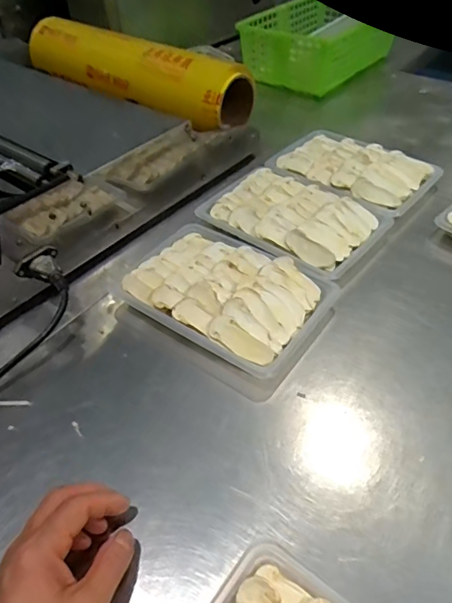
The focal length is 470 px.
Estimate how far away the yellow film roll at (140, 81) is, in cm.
72.4
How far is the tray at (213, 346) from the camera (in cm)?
49.8
